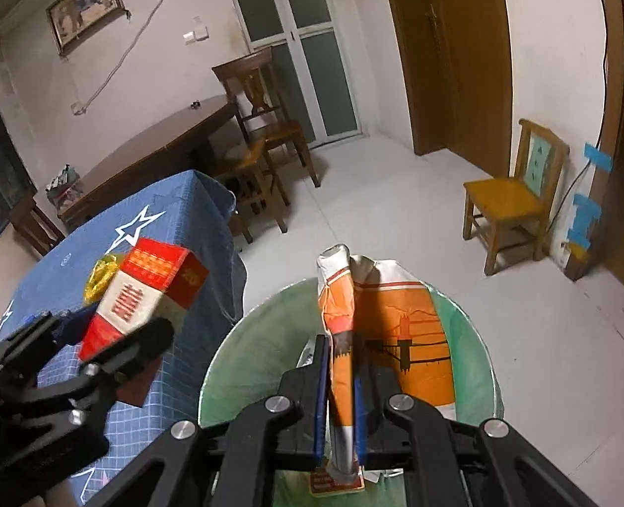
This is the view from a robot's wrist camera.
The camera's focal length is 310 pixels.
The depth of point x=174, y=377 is 267 millimeters.
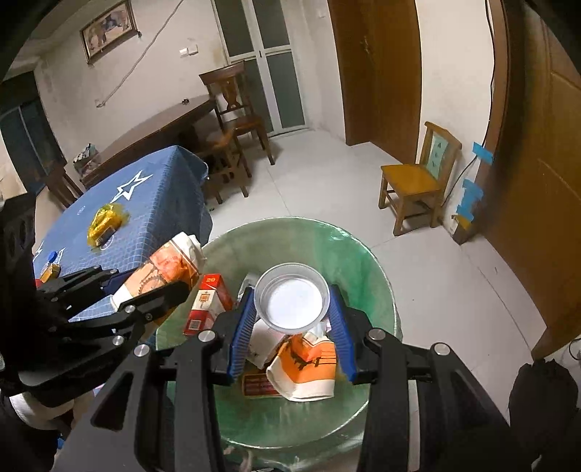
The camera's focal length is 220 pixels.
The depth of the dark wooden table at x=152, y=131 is 889 millimeters.
